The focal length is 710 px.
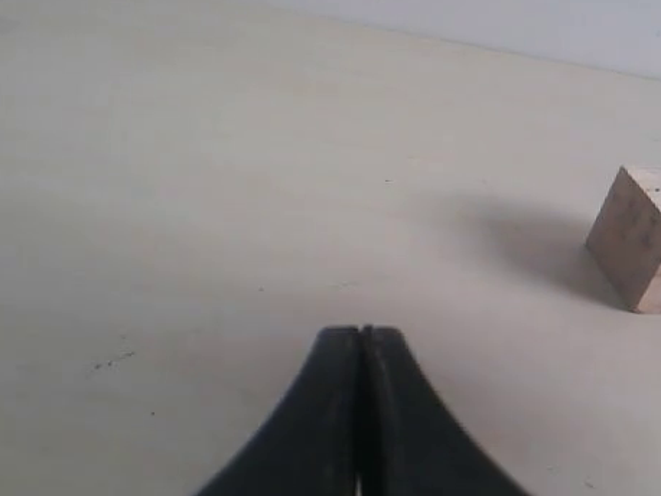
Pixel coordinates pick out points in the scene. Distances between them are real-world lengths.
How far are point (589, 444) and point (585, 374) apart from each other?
0.04m

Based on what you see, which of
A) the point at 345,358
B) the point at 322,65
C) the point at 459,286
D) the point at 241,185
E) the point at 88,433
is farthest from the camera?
the point at 322,65

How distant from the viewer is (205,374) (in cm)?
32.7

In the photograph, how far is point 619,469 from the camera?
0.31 m

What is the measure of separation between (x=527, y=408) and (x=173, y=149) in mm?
269

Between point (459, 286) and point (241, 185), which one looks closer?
point (459, 286)

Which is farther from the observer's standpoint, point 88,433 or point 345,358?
point 88,433

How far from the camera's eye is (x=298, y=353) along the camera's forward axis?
34.0cm

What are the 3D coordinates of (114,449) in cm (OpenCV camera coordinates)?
(-8.6, 8.0, 29.7)

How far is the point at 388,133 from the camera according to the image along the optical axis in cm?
50.7

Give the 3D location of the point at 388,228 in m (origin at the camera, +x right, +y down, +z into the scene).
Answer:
(0.035, -0.012, 0.422)

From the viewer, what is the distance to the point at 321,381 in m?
0.10

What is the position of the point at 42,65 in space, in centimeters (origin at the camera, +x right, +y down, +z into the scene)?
(-21.1, -13.5, 52.6)

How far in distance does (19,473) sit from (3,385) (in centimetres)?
4.4

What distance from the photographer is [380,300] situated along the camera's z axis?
375mm

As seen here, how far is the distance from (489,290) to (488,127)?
18.7cm

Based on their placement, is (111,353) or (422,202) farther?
(422,202)

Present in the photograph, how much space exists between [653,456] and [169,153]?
0.32 metres

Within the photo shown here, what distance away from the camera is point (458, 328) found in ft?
1.20

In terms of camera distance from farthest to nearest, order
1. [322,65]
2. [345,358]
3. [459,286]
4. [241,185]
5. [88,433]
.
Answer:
1. [322,65]
2. [241,185]
3. [459,286]
4. [88,433]
5. [345,358]

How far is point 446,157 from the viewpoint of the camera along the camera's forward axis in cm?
49.0

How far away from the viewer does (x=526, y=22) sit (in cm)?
62.7

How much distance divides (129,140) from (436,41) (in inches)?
12.60
